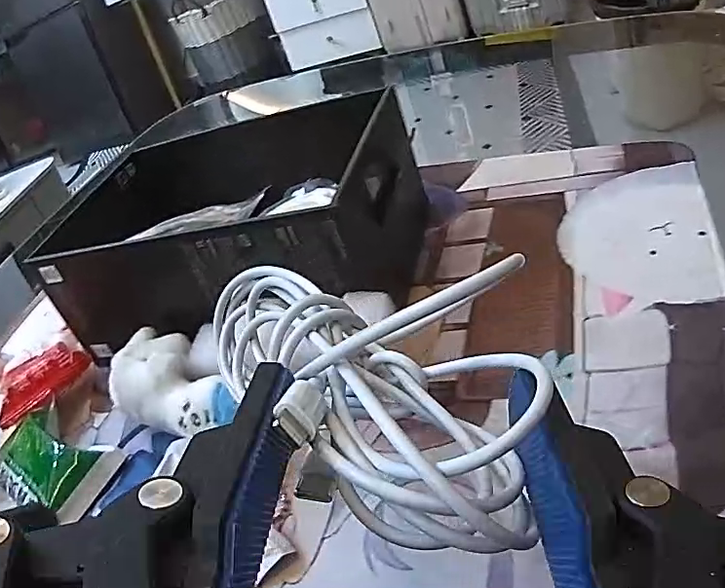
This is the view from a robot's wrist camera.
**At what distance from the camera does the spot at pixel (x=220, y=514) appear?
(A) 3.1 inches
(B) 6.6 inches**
A

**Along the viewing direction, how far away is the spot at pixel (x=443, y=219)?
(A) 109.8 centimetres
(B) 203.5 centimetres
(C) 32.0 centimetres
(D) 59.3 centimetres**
C

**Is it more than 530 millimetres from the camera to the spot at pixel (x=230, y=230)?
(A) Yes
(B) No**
B

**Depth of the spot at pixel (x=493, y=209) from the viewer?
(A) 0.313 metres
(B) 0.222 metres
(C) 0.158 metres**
A

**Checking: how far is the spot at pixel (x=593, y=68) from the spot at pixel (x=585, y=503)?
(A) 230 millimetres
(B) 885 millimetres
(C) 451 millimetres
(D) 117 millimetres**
C

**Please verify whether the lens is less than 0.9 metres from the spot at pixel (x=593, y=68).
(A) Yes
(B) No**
A

